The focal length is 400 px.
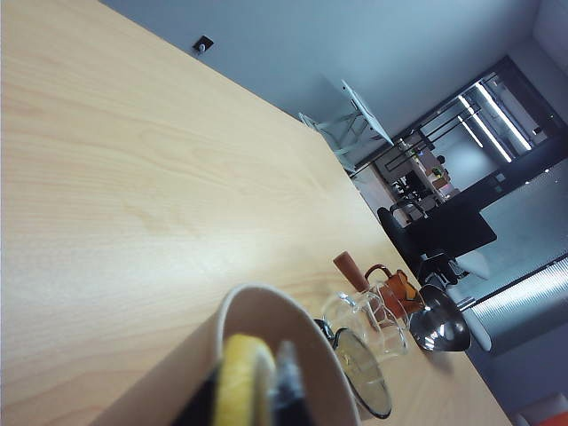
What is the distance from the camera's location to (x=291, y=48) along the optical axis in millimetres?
2561

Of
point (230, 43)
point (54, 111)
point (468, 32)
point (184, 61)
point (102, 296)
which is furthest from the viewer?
point (468, 32)

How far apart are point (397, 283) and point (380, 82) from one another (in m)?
3.36

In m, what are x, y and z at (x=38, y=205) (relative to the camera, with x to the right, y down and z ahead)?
(-0.133, -0.005, 0.213)

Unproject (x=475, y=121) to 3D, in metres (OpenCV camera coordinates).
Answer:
(2.210, -1.119, 4.872)

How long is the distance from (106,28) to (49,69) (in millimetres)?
134

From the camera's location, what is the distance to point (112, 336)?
20.3cm

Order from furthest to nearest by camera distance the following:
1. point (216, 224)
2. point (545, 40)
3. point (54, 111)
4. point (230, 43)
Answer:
point (545, 40)
point (230, 43)
point (216, 224)
point (54, 111)

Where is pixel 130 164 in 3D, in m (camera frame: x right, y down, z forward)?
(-0.119, -0.037, 0.299)

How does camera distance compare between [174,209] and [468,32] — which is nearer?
[174,209]

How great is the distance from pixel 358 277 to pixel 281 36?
7.520 ft

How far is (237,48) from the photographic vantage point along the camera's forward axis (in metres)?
2.32

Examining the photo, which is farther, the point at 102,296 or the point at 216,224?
the point at 216,224

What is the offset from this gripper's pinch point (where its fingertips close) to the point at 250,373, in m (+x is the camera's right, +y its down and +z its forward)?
(0.000, -0.002, -0.004)

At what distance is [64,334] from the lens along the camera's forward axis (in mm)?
183

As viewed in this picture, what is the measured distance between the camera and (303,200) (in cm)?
58.9

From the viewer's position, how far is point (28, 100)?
0.827ft

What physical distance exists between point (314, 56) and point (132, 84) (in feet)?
8.50

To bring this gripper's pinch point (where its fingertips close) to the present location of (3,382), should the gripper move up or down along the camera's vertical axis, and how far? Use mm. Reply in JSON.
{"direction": "down", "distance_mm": 26}

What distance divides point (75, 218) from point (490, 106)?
17.426ft

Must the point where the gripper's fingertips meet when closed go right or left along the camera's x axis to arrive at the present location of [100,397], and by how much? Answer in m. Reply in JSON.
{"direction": "left", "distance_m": 0.076}

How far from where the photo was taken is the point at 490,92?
4.74 meters

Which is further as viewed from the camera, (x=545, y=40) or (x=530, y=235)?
(x=530, y=235)

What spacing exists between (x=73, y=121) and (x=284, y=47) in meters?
2.45

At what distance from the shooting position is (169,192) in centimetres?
31.8

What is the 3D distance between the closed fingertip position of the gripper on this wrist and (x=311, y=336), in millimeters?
73

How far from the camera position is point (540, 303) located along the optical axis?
14.435 ft
